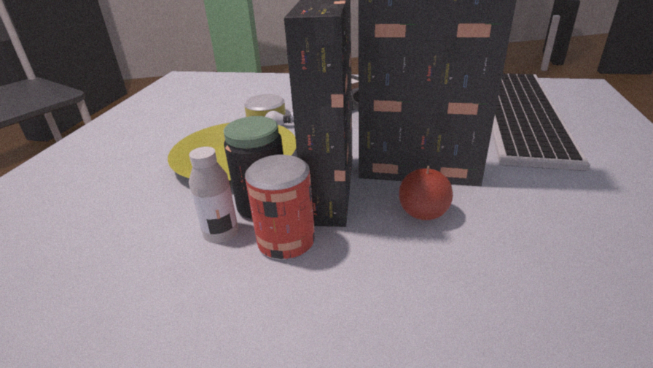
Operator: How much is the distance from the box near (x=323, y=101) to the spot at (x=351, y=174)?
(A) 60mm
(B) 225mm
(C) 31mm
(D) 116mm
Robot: B
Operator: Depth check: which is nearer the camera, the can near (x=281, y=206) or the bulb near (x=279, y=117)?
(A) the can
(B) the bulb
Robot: A
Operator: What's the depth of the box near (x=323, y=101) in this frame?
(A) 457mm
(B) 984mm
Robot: A
